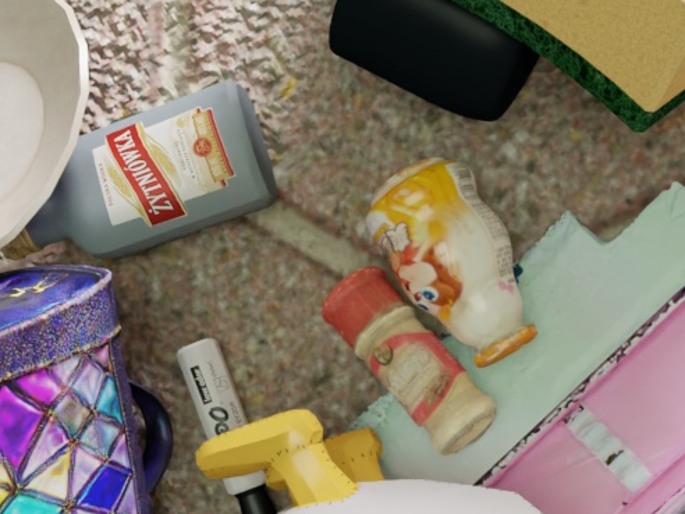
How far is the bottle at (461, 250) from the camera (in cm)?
67.0
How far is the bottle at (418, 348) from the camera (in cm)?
68.2
